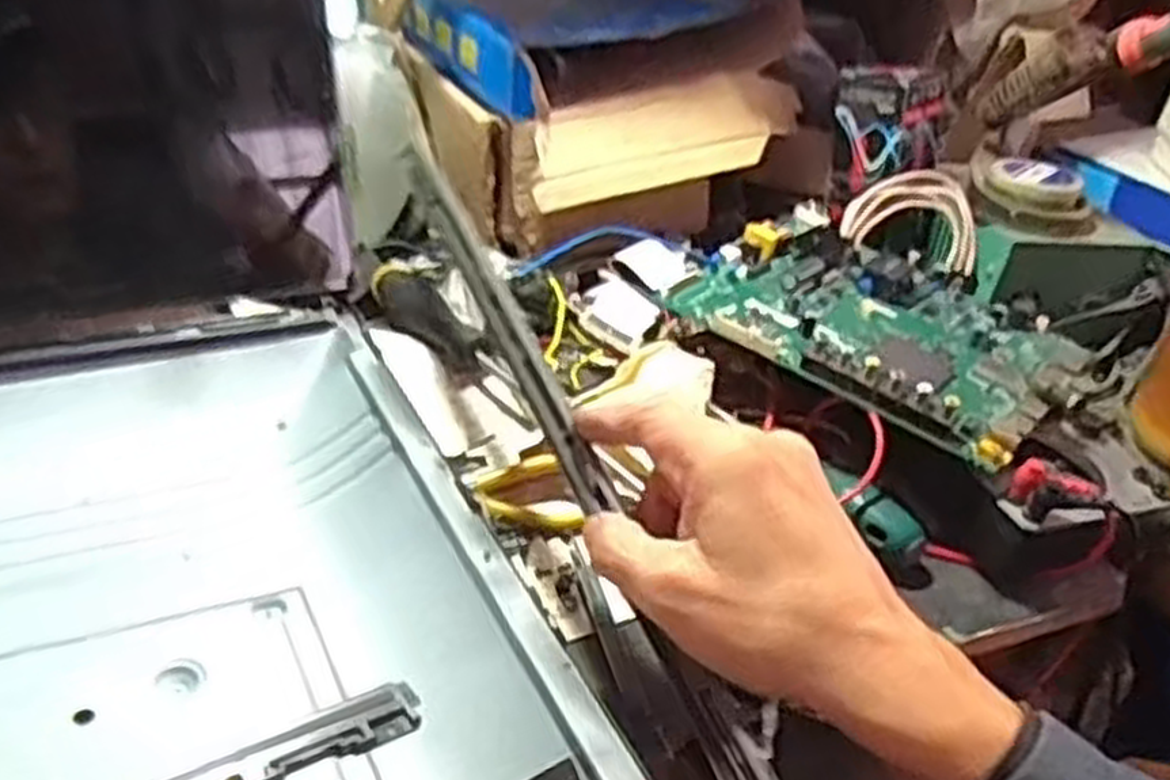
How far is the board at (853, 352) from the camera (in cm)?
58.8
